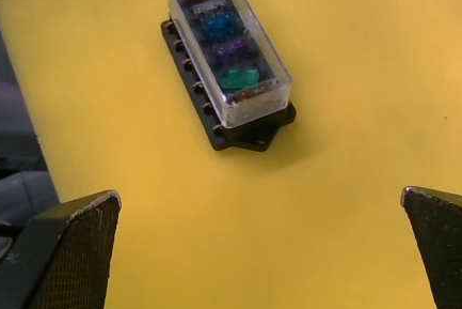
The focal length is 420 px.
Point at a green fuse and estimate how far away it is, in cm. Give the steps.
Position in the image: (238, 79)
Edge pixels: (223, 79), (258, 79)
Apparent size = 258 - 223 = 35 px
Actual size ≈ 1.8 cm
Depth = focal length · actual size / apparent size = 420 · 1.8 / 35 = 21.6 cm
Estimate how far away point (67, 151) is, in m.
0.24
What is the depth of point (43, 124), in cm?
24.9
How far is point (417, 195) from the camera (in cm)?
9.8
